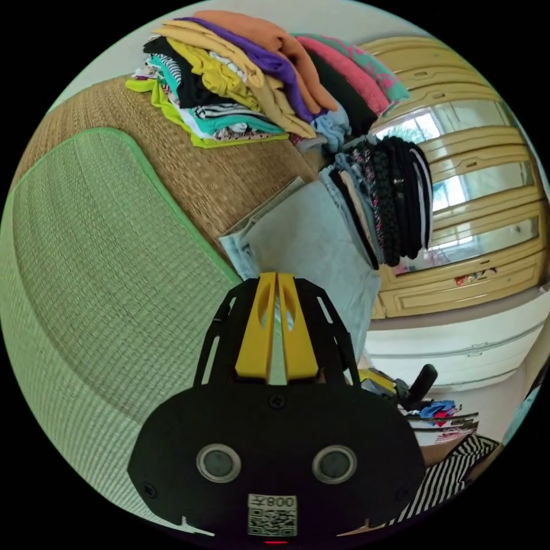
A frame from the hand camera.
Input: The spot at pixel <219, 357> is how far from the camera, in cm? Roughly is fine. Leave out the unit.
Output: 7
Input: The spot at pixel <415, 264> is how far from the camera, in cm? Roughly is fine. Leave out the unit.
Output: 62
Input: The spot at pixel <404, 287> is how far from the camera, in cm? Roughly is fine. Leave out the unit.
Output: 72
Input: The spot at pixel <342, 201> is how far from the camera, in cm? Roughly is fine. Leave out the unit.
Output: 35
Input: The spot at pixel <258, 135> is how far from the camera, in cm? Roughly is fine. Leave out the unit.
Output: 19
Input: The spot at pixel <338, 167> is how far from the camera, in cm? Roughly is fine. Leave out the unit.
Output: 31
